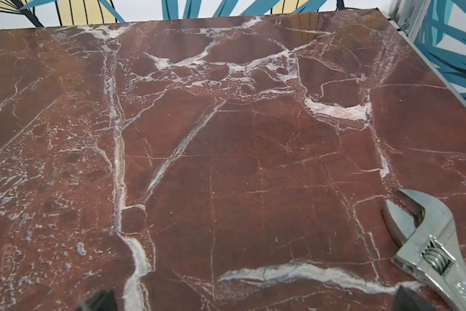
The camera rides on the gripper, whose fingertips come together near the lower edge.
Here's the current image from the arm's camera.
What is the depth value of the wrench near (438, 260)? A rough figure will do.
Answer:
about 178 millimetres
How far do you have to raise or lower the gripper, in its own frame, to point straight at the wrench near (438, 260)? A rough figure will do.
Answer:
53 millimetres down
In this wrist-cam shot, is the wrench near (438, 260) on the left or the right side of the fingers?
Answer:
right
